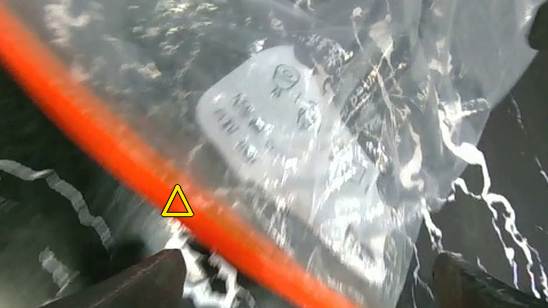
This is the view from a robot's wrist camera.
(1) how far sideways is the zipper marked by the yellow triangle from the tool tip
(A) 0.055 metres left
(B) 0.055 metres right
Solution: (A)
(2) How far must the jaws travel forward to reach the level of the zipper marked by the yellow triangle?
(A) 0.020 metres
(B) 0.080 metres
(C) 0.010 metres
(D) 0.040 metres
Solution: (D)
